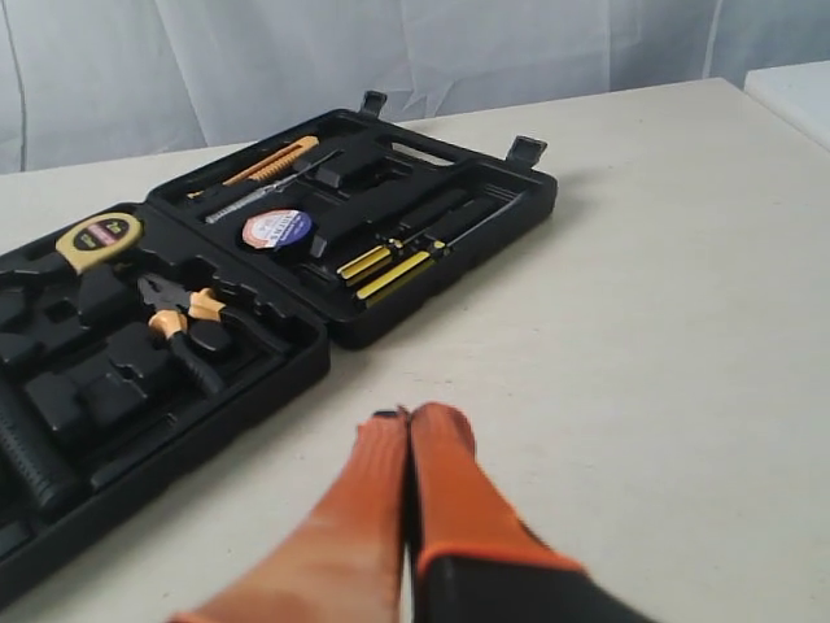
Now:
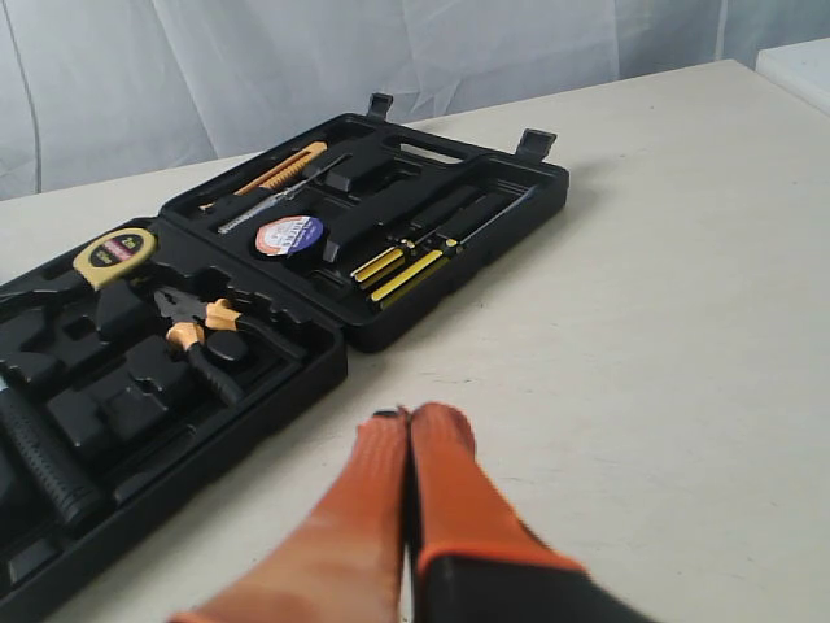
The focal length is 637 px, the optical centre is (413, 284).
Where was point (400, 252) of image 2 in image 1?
[387, 251]
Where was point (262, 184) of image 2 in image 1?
[252, 176]
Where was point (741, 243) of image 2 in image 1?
[720, 259]
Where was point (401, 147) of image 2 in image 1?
[393, 146]
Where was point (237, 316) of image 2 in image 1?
[222, 306]
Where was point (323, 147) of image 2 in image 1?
[314, 141]
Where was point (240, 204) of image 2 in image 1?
[229, 194]
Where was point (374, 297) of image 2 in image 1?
[359, 295]
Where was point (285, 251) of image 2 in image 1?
[273, 244]
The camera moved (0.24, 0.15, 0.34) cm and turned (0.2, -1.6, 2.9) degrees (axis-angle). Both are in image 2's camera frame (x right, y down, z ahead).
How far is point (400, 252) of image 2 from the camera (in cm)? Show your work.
Match in image 1: (387, 251)
Lens distortion: small
Corrected for the turn = (387, 251) rotated by (-0.2, 1.6, -2.9) degrees = (403, 254)
Shift in x = 403 - 400 = 3 px, too small to triangulate
Depth by eye ~ 43.5 cm
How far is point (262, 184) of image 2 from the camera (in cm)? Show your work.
Match in image 1: (252, 176)
Lens distortion: small
Corrected for the turn = (252, 176) rotated by (-0.2, 1.6, -2.9) degrees = (266, 187)
Shift in x = 266 - 262 = 4 px, too small to triangulate
Depth by eye ~ 55.6 cm
